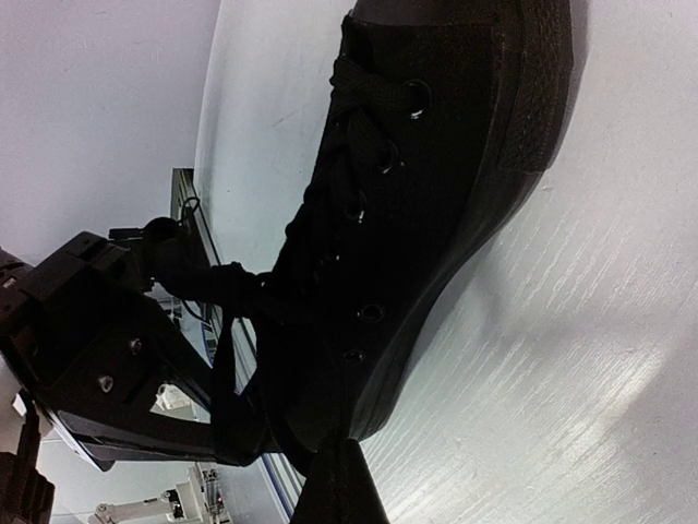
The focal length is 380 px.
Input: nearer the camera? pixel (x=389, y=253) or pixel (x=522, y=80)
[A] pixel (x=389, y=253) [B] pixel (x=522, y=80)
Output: B
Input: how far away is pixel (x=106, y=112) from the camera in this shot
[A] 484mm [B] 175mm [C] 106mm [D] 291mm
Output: A
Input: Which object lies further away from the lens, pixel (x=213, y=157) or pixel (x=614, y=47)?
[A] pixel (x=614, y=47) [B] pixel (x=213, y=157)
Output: B
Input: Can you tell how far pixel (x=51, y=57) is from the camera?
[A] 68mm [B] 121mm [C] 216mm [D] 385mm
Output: D
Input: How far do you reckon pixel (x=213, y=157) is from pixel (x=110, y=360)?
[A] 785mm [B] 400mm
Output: B
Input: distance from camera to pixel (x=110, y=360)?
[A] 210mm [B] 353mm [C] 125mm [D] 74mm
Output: C
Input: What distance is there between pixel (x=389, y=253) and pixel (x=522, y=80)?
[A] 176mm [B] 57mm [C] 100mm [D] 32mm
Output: B
